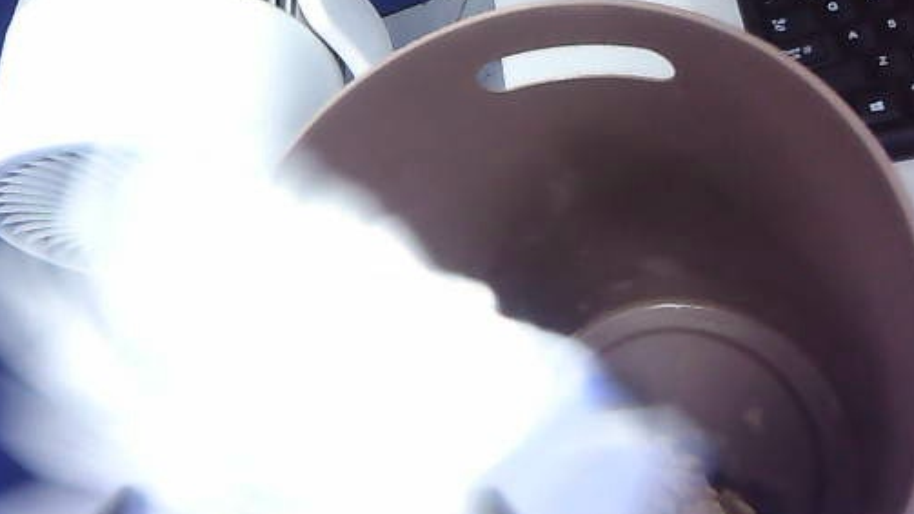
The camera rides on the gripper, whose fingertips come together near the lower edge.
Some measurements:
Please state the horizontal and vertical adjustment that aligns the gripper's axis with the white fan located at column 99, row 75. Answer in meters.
left 0.132; down 0.076
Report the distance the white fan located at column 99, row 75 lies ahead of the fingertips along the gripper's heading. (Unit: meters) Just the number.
0.305
